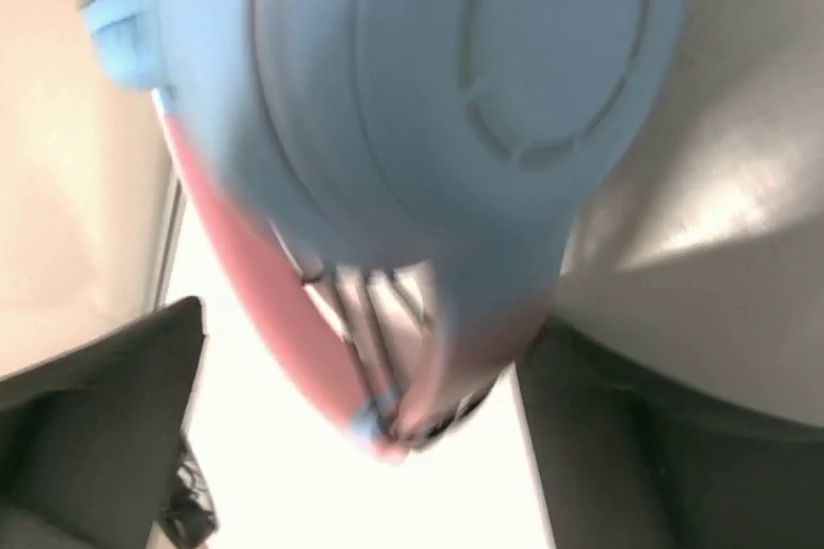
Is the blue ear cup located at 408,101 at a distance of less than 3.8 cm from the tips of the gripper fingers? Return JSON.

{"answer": false}

